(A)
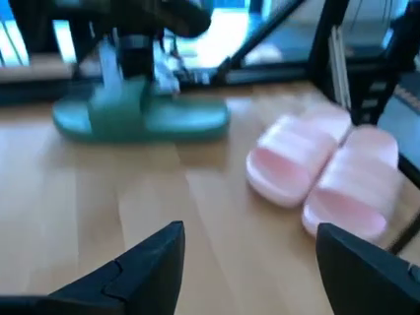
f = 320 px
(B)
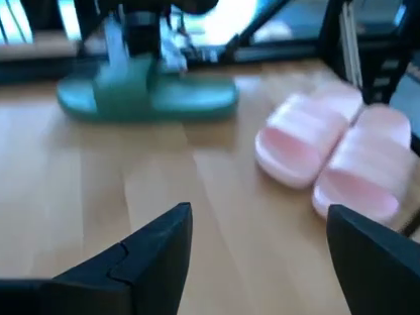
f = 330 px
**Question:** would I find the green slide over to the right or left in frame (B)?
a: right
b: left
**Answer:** b

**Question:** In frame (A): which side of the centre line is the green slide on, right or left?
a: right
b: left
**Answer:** b

